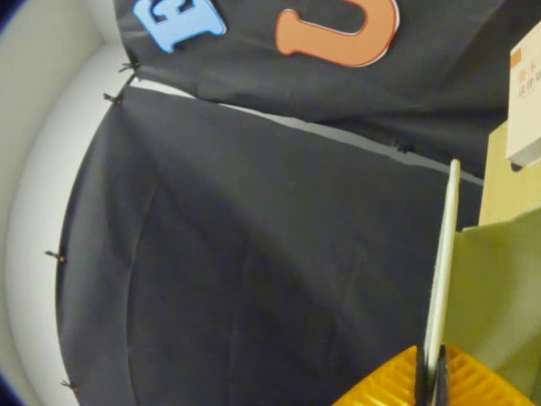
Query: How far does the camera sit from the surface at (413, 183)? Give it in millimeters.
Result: 942 mm
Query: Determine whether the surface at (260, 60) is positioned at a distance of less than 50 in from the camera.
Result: yes
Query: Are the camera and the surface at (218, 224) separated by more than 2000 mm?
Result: no
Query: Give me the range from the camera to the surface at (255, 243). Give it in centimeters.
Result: 102.4 cm
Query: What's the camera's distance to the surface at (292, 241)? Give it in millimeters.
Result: 1004 mm
